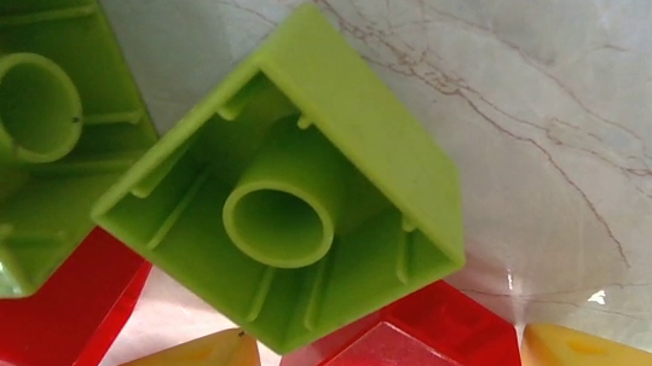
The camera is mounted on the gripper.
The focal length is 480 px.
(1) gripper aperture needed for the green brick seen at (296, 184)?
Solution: It measures about 3.3 centimeters.
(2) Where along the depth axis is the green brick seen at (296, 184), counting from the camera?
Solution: About 4.8 centimeters.
